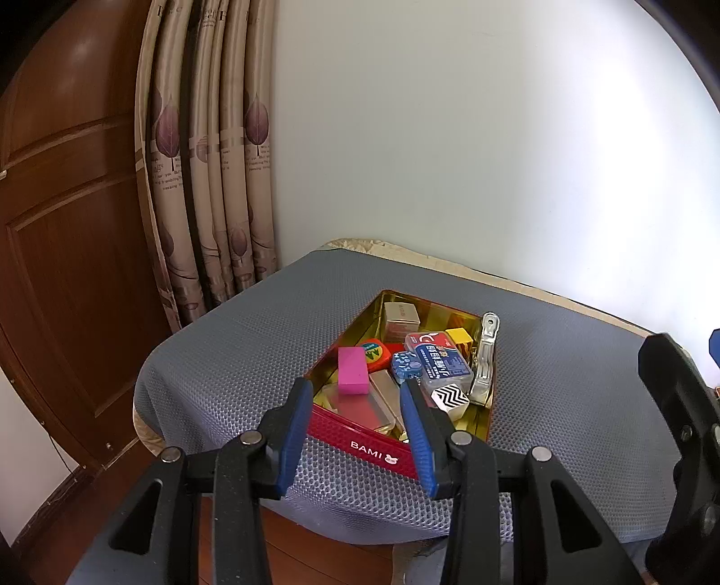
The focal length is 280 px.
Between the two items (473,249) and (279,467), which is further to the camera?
(473,249)

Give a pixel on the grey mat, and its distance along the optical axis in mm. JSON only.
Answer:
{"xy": [252, 342], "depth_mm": 372}

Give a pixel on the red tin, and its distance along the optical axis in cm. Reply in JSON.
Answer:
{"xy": [360, 434], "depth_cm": 21.6}

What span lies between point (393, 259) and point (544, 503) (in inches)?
25.74

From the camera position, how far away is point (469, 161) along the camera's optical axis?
54.7cm

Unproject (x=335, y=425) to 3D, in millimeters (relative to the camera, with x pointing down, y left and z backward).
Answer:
(101, 17, -227)

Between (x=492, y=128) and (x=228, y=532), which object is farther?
(x=492, y=128)

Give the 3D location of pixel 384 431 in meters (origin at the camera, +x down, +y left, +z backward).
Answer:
(0.114, -0.028, -0.243)

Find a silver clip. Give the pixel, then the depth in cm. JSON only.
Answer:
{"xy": [484, 362], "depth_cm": 29.7}

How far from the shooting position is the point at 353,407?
0.263 meters

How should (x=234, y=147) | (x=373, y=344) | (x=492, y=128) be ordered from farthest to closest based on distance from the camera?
(x=234, y=147) → (x=492, y=128) → (x=373, y=344)

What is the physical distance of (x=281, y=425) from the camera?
83mm

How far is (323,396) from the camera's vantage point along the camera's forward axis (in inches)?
10.97

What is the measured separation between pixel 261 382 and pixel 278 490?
0.266 metres

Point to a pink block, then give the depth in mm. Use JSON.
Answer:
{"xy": [353, 366], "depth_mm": 285}

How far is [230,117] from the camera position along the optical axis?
58.2cm

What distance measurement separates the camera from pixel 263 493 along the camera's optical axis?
63 millimetres

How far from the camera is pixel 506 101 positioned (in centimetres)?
42.5

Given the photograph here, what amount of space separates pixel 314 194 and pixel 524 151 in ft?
1.956

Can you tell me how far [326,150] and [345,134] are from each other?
0.075m

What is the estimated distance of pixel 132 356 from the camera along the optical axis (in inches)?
26.04
